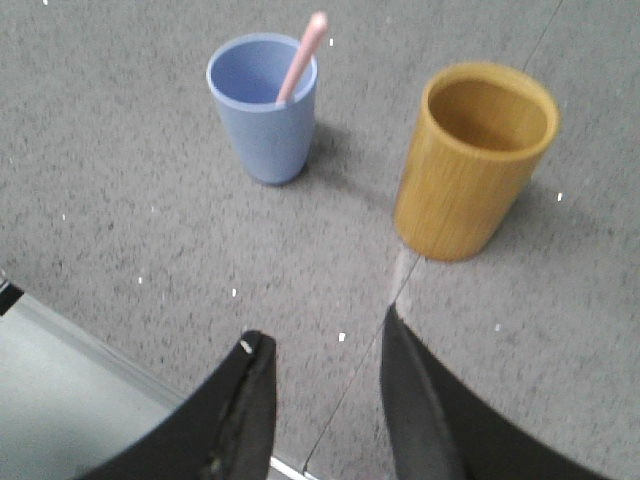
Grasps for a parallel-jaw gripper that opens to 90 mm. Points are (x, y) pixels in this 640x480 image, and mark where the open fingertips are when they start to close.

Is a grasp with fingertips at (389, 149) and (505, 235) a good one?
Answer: No

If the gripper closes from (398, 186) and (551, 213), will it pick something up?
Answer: No

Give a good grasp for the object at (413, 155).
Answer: [[409, 120], [547, 164]]

